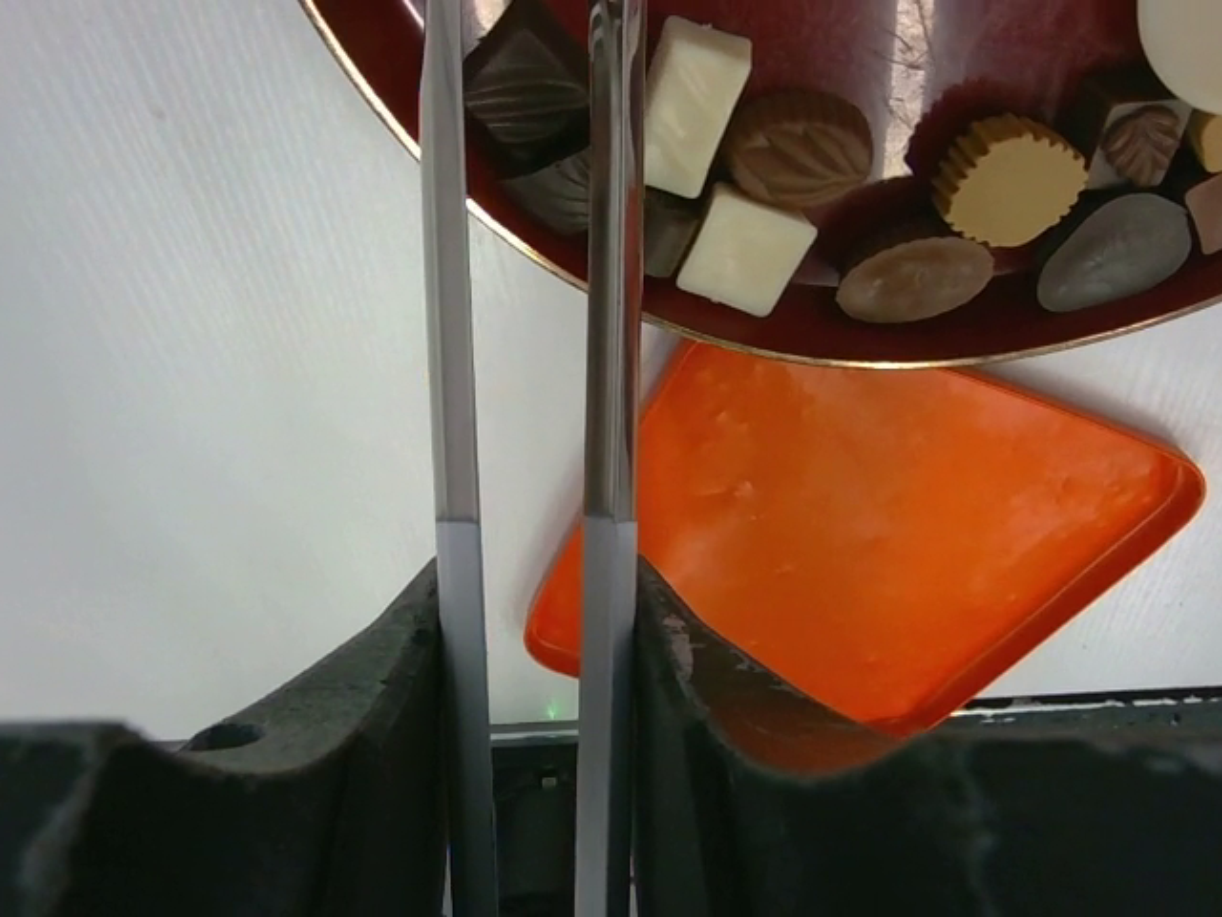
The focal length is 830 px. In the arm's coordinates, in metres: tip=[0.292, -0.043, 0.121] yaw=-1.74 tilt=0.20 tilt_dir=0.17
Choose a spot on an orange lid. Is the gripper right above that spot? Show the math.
Orange lid: at (894, 516)
Where the gripper would land: (568, 275)
Offset right in the image ≈ 0.115 m
Offset up in the image ≈ -0.089 m
Image right, in the arm's axes = (cos(yaw), sin(yaw)) = (cos(-1.74), sin(-1.74)) = (-0.168, -0.986)
Image up, in the arm's axes = (-sin(yaw), cos(yaw)) = (0.986, -0.168)
Move = offset right × image right + offset up × image up = 0.115 × (-0.168, -0.986) + (-0.089) × (0.986, -0.168) = (-0.107, -0.098) m
Goal = tip + move = (0.292, -0.043) + (-0.107, -0.098) = (0.185, -0.141) m
Distance to move = √((-0.107)² + (-0.098)²) = 0.145 m
Lined up (within 0.02 m)? 0.145 ≥ 0.02, so no
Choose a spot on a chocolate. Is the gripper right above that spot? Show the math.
Chocolate: at (1114, 249)
Where the gripper would land: (568, 275)
Offset right in the image ≈ 0.133 m
Offset up in the image ≈ 0.022 m
Image right, in the arm's axes = (cos(yaw), sin(yaw)) = (cos(-1.74), sin(-1.74)) = (-0.168, -0.986)
Image up, in the arm's axes = (-sin(yaw), cos(yaw)) = (0.986, -0.168)
Move = offset right × image right + offset up × image up = 0.133 × (-0.168, -0.986) + 0.022 × (0.986, -0.168) = (-0.001, -0.135) m
Goal = tip + move = (0.292, -0.043) + (-0.001, -0.135) = (0.291, -0.178) m
Distance to move = √((-0.001)² + (-0.135)²) = 0.135 m
Lined up (within 0.02 m)? 0.135 ≥ 0.02, so no
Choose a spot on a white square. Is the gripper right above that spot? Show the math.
White square: at (755, 239)
Where the gripper would land: (568, 275)
Offset right in the image ≈ 0.047 m
Offset up in the image ≈ 0.021 m
Image right, in the arm's axes = (cos(yaw), sin(yaw)) = (cos(-1.74), sin(-1.74)) = (-0.168, -0.986)
Image up, in the arm's axes = (-sin(yaw), cos(yaw)) = (0.986, -0.168)
Move = offset right × image right + offset up × image up = 0.047 × (-0.168, -0.986) + 0.021 × (0.986, -0.168) = (0.013, -0.050) m
Goal = tip + move = (0.292, -0.043) + (0.013, -0.050) = (0.305, -0.093) m
Distance to move = √(0.013² + (-0.050)²) = 0.052 m
Lined up (within 0.02 m)? 0.052 ≥ 0.02, so no
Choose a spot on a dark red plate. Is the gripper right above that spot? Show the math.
Dark red plate: at (940, 62)
Where the gripper would land: (568, 275)
Offset right in the image ≈ 0.085 m
Offset up in the image ≈ 0.059 m
Image right, in the arm's axes = (cos(yaw), sin(yaw)) = (cos(-1.74), sin(-1.74)) = (-0.168, -0.986)
Image up, in the arm's axes = (-sin(yaw), cos(yaw)) = (0.986, -0.168)
Move = offset right × image right + offset up × image up = 0.085 × (-0.168, -0.986) + 0.059 × (0.986, -0.168) = (0.044, -0.094) m
Goal = tip + move = (0.292, -0.043) + (0.044, -0.094) = (0.336, -0.137) m
Distance to move = √(0.044² + (-0.094)²) = 0.104 m
Lined up (within 0.02 m)? 0.104 ≥ 0.02, so no
